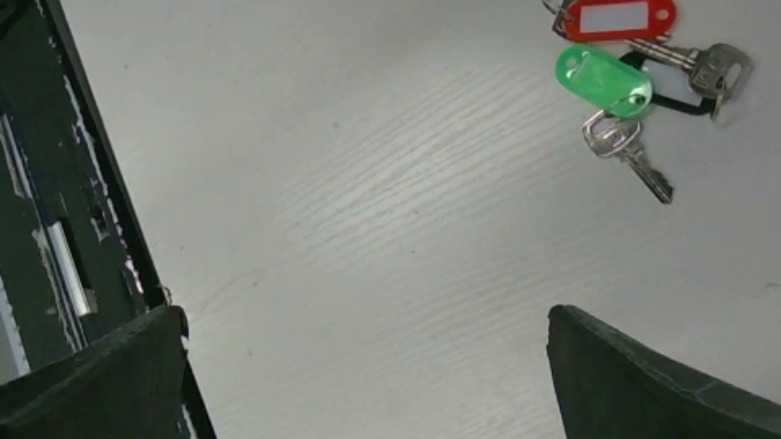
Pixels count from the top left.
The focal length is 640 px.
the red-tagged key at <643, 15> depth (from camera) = 29.1 cm
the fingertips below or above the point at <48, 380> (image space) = above
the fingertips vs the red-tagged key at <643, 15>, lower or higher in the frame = lower
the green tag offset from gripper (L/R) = right: 10.5 cm
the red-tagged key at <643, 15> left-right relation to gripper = right
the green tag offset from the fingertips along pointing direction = 16.9 cm
